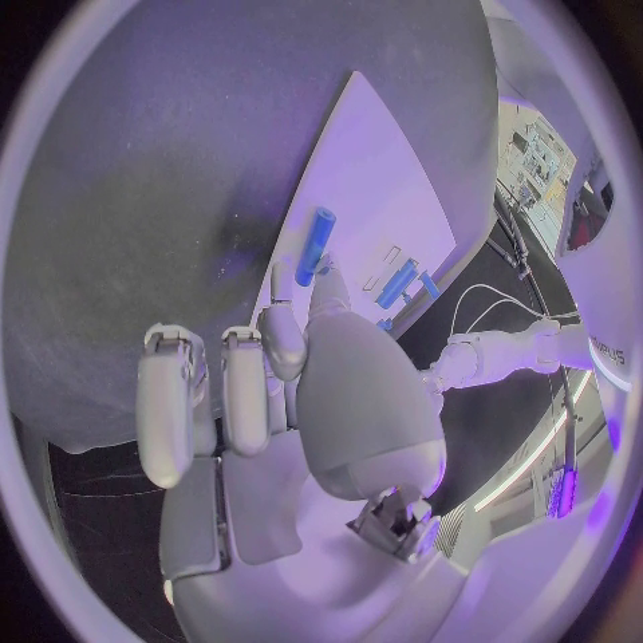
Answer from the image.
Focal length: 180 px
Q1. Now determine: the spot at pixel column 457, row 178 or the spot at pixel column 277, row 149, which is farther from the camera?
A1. The spot at pixel column 457, row 178.

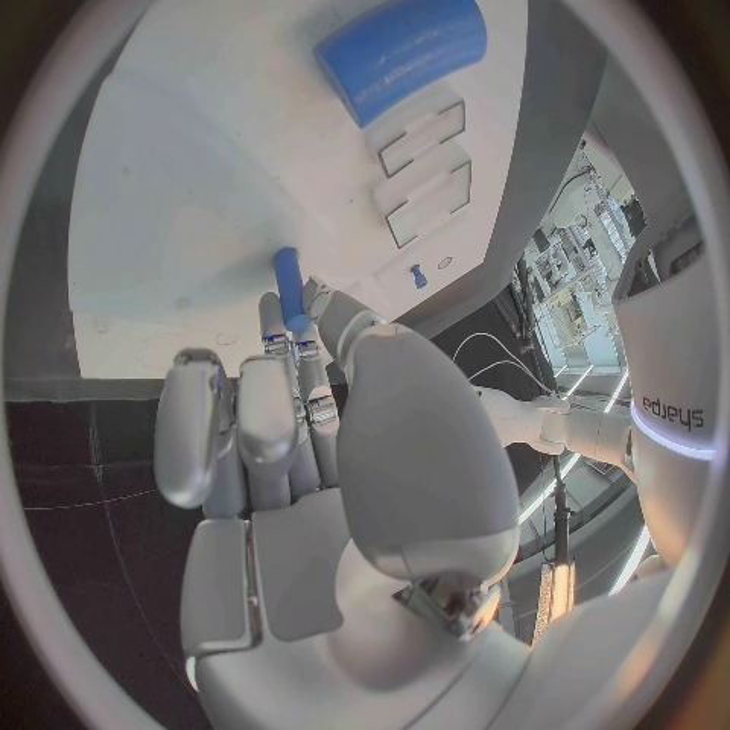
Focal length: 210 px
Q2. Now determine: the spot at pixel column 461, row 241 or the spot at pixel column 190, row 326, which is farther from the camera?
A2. The spot at pixel column 461, row 241.

